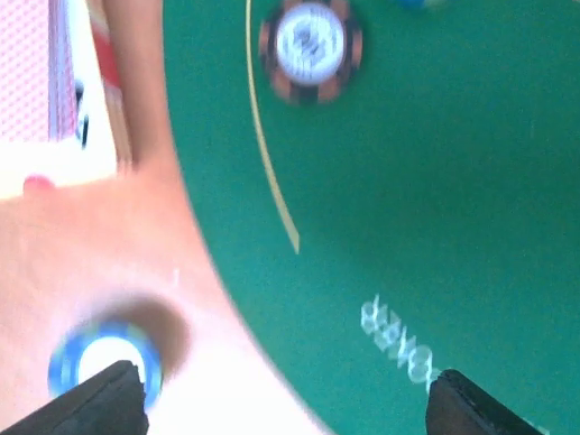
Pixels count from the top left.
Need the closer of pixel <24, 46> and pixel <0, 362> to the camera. Of pixel <24, 46> and pixel <0, 362>, nearest the camera position is pixel <24, 46>.
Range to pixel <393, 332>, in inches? As far as I can tell, pixel <393, 332> is 7.2 inches from the camera.
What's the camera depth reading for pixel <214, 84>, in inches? The estimated depth of pixel <214, 84> from the camera is 7.2 inches.
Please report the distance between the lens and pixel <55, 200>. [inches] Pixel <55, 200> is at a depth of 7.4 inches.
